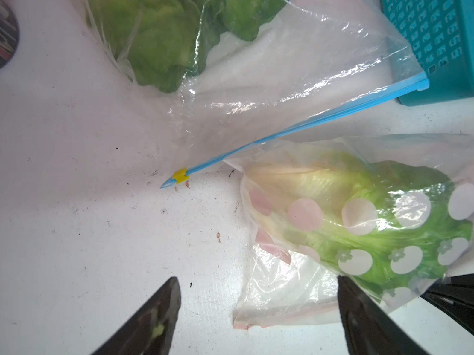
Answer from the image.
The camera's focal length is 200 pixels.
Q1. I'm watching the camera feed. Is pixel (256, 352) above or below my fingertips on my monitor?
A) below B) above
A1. A)

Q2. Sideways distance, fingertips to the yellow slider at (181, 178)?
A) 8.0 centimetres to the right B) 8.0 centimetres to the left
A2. B)

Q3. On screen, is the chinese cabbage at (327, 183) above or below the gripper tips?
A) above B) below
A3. A)

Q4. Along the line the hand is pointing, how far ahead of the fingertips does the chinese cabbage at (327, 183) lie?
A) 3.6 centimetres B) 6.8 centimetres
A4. B)

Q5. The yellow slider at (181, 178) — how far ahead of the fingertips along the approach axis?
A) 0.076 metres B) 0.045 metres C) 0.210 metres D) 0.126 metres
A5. D)

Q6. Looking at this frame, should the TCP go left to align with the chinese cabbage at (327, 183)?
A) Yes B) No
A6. B)

